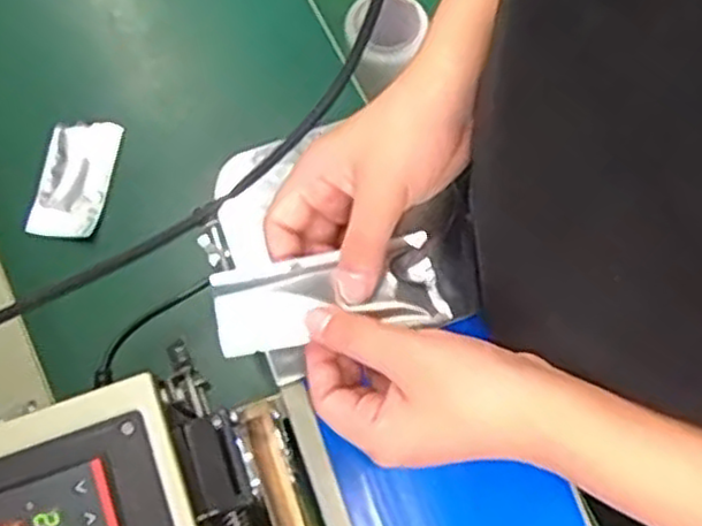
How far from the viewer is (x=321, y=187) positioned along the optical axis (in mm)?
455

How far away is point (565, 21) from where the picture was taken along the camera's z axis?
12.06 inches

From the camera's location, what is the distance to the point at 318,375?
0.440 metres

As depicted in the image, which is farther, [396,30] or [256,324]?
[396,30]

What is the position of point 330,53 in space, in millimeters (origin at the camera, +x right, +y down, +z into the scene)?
(-20, -207, 807)

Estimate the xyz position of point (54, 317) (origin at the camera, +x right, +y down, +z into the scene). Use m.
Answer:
(-0.239, 0.044, 0.666)

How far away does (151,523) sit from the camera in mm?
387

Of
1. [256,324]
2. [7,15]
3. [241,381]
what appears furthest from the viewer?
[7,15]

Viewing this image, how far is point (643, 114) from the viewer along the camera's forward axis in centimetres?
28.5

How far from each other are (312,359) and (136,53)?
0.431 meters

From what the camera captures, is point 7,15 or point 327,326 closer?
point 327,326

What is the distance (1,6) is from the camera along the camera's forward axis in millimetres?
744

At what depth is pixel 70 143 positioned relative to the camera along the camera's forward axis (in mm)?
714

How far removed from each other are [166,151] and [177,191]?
38 millimetres

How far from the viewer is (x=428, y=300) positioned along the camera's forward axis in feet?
1.477

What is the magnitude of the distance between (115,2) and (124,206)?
0.199m

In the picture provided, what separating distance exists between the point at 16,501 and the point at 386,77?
0.838 meters

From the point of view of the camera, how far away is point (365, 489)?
20.07 inches

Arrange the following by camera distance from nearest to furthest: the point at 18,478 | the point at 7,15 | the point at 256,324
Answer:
the point at 18,478, the point at 256,324, the point at 7,15

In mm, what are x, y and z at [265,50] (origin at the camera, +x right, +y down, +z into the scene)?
(-82, -205, 788)

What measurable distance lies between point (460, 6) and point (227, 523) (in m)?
0.301

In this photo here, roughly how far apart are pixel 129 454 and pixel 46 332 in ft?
1.008

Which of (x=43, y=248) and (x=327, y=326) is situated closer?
(x=327, y=326)
